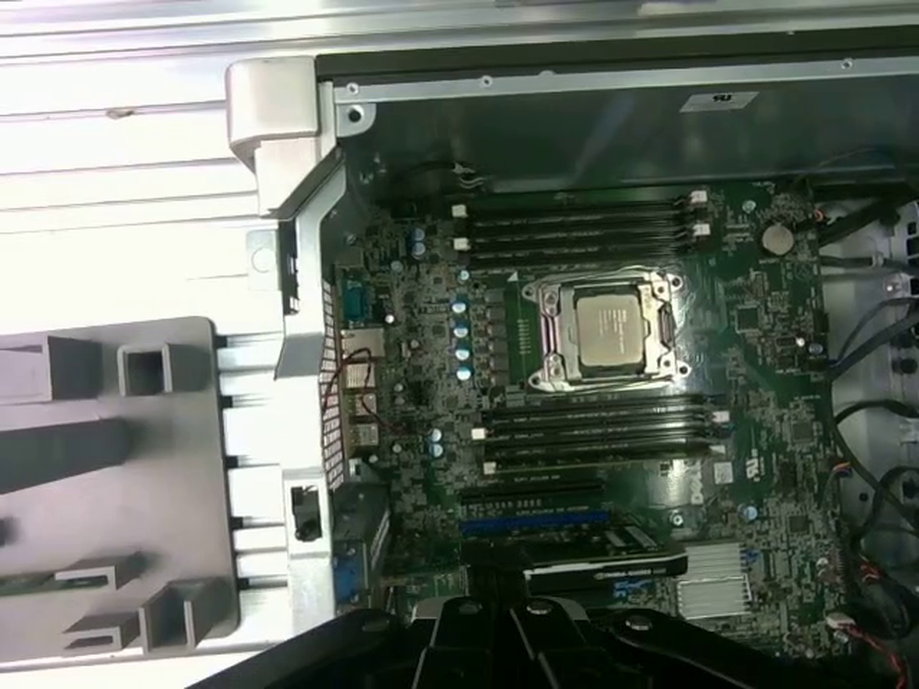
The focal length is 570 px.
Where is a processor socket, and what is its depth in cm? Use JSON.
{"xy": [608, 322], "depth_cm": 35.3}
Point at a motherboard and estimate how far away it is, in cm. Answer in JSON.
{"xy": [582, 386], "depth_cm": 35.6}
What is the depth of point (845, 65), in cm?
21.6
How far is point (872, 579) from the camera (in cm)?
35.5
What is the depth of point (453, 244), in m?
0.358
